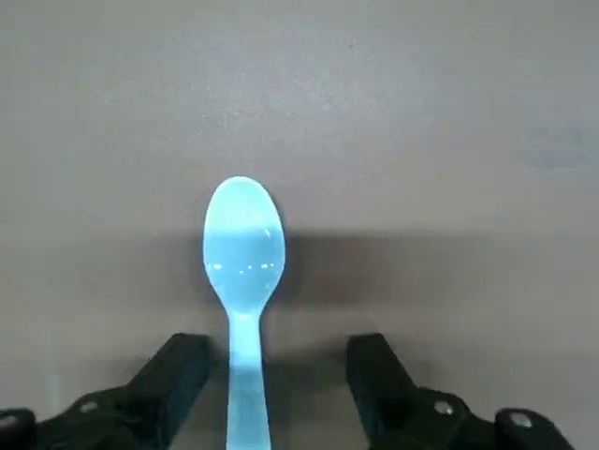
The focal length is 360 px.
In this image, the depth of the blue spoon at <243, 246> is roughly 6 in.
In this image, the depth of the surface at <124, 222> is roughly 6 in.
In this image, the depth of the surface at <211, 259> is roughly 6 in.
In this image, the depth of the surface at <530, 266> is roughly 6 in.
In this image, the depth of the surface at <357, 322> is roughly 6 in.
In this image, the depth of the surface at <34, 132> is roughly 6 in.
